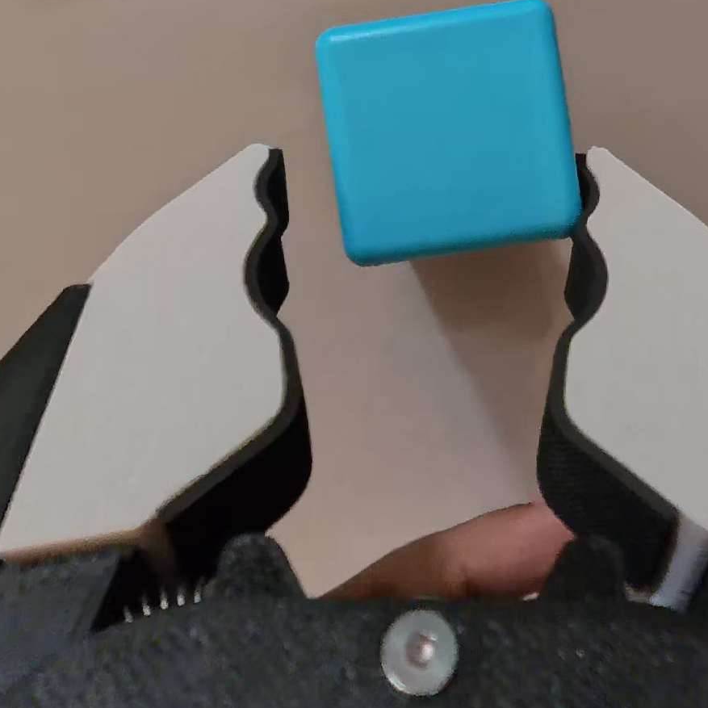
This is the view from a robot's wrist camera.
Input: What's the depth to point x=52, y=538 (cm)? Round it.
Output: 7 cm
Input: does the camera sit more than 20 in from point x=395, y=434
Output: no
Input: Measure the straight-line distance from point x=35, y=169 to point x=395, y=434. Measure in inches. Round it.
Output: 6 in
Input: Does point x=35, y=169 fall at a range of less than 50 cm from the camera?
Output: yes
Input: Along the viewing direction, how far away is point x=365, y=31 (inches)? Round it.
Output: 4 in
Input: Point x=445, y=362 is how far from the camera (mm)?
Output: 240 mm
